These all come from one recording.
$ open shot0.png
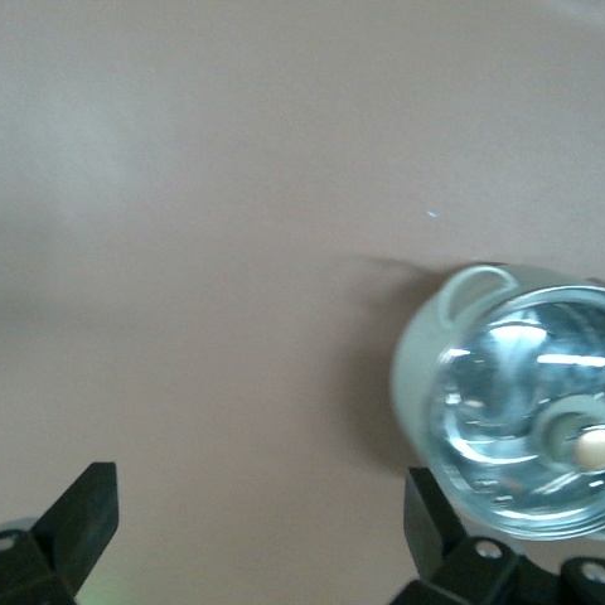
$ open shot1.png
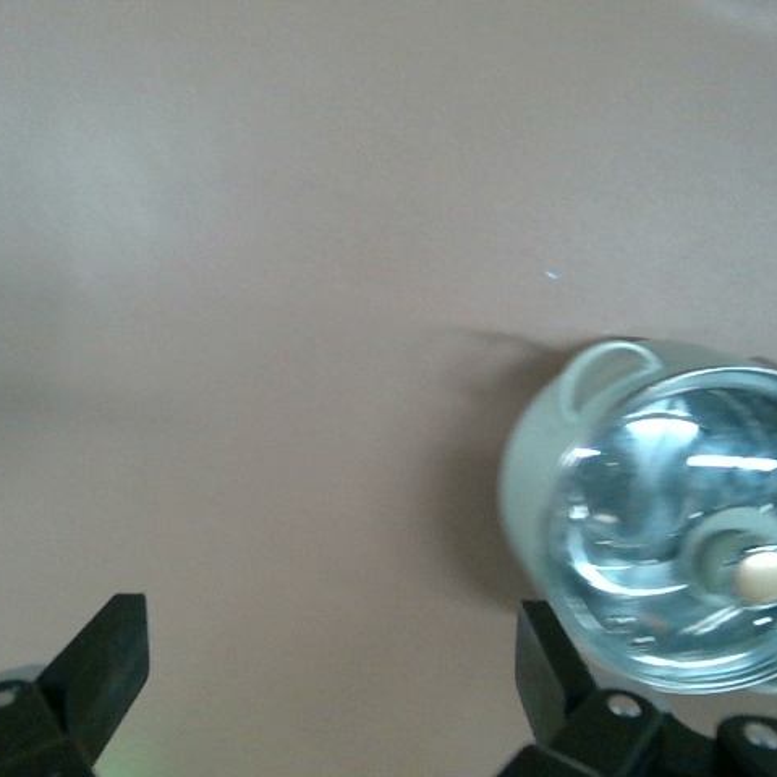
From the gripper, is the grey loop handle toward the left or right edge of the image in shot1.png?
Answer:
right
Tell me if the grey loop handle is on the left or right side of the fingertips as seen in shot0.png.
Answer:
right
